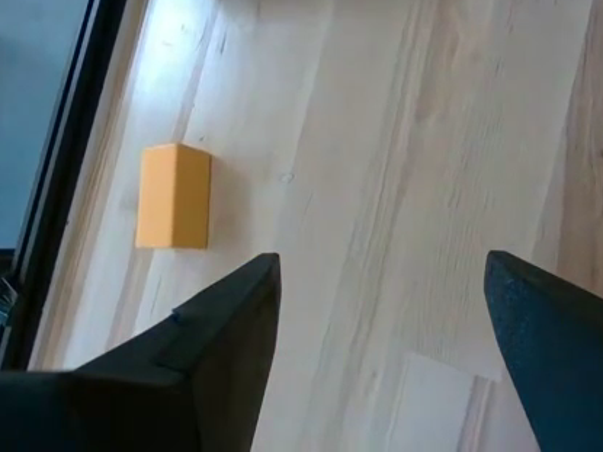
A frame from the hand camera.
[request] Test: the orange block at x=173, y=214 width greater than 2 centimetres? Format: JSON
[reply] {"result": true}
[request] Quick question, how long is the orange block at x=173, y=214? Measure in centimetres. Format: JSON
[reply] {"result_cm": 5.9}
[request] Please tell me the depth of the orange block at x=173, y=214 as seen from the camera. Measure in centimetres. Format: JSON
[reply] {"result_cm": 26.7}
